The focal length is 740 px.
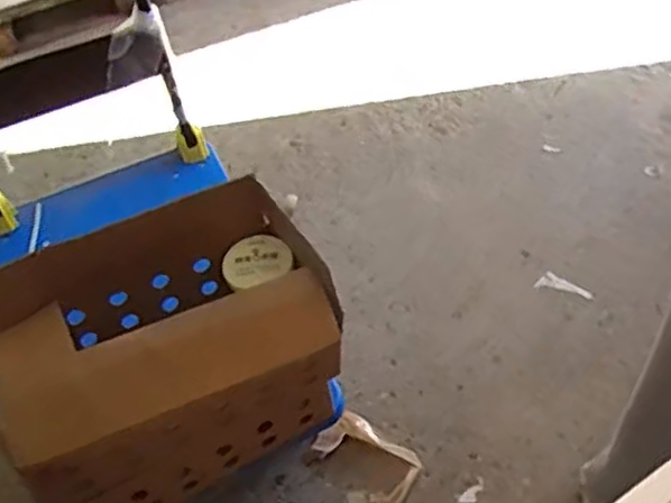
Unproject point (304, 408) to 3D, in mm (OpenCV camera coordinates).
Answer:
(-52, 262, 1252)

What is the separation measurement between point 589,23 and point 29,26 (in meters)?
1.91

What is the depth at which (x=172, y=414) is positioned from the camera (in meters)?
1.07

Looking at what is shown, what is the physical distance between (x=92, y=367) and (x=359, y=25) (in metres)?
1.70

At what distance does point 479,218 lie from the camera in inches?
72.43

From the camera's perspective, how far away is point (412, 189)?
1.94 metres

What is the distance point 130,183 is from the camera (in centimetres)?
173.4

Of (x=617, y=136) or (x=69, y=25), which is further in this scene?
(x=69, y=25)

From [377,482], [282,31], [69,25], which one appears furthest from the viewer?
[69,25]

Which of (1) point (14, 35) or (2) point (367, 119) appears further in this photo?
(1) point (14, 35)

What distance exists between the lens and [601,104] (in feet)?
6.67

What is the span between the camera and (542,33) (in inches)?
100.31

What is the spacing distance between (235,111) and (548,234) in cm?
94.5

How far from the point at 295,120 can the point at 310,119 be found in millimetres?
46

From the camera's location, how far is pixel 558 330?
5.330ft

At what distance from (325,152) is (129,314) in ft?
3.00

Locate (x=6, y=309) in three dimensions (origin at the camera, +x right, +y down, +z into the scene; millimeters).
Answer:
(-498, 87, 1131)

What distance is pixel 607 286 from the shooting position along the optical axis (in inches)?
66.09

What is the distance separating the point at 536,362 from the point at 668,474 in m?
1.17

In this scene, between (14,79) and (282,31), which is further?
(282,31)

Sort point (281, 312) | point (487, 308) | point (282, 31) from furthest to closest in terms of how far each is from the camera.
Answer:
point (282, 31)
point (487, 308)
point (281, 312)

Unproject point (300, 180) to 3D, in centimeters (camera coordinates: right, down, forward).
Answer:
(-9.5, -19.2, 199.1)

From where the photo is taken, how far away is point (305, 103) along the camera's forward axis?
2299 mm
